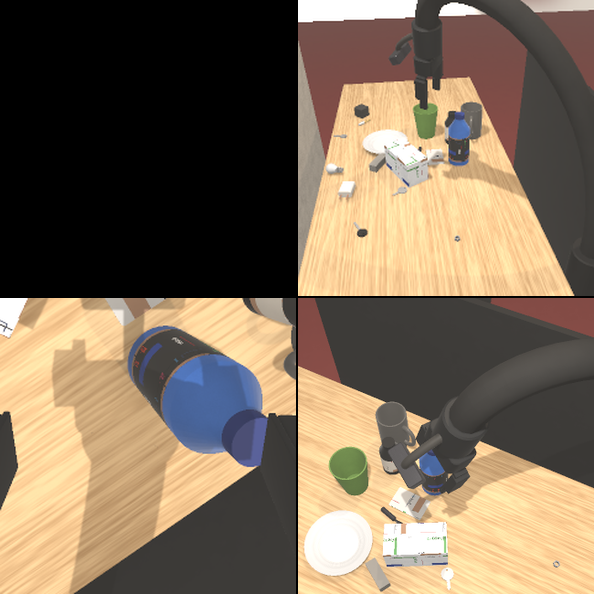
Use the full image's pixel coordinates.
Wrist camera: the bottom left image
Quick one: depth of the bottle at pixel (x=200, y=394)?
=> The depth is 10 in.
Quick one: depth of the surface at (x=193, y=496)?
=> The depth is 18 in.
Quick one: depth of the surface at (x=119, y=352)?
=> The depth is 15 in.
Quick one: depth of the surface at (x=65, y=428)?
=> The depth is 15 in.
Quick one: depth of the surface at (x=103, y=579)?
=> The depth is 35 in.
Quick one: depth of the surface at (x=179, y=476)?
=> The depth is 18 in.
